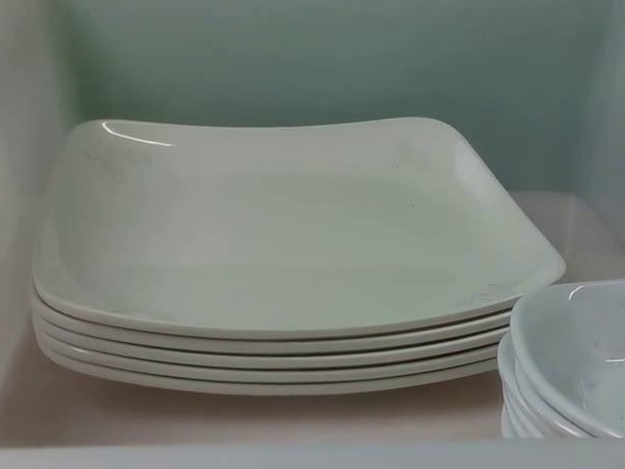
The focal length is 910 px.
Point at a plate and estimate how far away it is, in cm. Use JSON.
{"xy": [309, 230], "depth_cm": 46.3}
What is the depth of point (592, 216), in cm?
56.1
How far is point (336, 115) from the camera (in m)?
0.557
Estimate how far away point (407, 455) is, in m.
0.124
